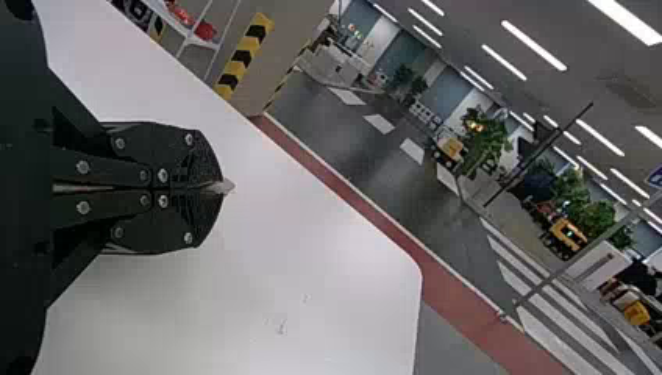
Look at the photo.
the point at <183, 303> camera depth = 0.25 m
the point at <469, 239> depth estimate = 4.40 m
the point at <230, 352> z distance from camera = 0.25 m
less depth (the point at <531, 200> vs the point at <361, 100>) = the point at <361, 100>
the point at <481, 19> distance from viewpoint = 6.09 m
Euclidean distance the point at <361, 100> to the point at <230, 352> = 8.51 m
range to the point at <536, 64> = 6.11 m
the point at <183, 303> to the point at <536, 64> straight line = 7.33 m
